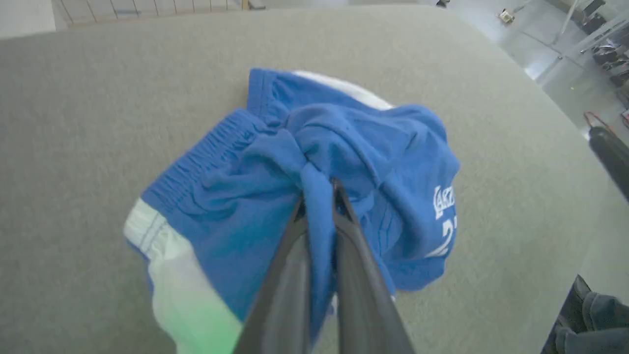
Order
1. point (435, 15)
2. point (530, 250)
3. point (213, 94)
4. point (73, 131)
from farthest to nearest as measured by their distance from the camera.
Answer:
1. point (435, 15)
2. point (530, 250)
3. point (213, 94)
4. point (73, 131)

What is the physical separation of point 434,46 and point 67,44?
0.428m

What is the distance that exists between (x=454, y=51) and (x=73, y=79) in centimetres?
46.5

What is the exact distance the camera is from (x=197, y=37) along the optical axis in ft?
0.735

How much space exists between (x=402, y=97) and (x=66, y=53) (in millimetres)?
306

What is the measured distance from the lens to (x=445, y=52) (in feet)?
1.198

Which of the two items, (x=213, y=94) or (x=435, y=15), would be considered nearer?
(x=213, y=94)

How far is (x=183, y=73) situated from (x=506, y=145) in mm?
368

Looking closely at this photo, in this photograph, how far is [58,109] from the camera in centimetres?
15.4

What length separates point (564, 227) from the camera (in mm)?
271

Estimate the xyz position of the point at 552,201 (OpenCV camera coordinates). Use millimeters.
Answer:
(292, 41, 283)

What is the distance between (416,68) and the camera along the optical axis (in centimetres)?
31.1

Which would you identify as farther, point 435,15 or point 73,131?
point 435,15

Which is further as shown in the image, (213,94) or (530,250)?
(530,250)

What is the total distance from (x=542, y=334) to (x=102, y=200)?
36.7cm

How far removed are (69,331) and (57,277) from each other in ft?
0.090

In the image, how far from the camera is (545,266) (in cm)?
23.8

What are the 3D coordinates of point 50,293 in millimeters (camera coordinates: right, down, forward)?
(-132, 63, 113)

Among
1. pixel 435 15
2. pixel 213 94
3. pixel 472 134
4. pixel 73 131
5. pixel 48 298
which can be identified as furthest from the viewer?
pixel 435 15

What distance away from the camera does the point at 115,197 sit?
0.141 m

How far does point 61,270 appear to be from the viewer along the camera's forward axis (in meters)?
0.118

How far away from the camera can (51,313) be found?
0.110 meters

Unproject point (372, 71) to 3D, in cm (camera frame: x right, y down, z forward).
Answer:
(6.8, -11.1, 27.7)
